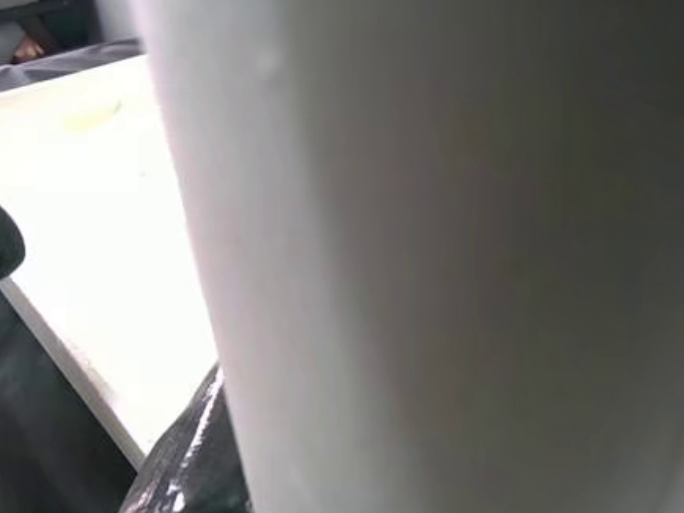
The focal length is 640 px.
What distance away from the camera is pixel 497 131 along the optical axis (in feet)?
0.140

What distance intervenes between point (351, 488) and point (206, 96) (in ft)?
0.122

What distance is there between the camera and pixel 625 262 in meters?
0.045

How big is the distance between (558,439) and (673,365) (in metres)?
0.011

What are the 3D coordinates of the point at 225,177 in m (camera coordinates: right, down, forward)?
(-0.010, -0.007, 0.054)

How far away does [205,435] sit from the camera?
69 millimetres

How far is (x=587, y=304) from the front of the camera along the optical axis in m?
0.047

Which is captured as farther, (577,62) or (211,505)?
(211,505)

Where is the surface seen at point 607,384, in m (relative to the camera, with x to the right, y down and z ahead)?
(0.021, 0.010, 0.050)

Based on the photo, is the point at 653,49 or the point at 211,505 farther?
the point at 211,505

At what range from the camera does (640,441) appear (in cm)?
5.2

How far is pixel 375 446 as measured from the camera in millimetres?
56

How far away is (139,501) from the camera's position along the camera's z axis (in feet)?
0.218

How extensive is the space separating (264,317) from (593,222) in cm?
2.9

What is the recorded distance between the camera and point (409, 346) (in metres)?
0.051

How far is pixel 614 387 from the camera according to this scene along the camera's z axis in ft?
0.164

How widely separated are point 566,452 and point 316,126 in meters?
0.034

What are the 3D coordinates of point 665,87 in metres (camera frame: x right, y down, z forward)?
(0.021, -0.011, 0.040)
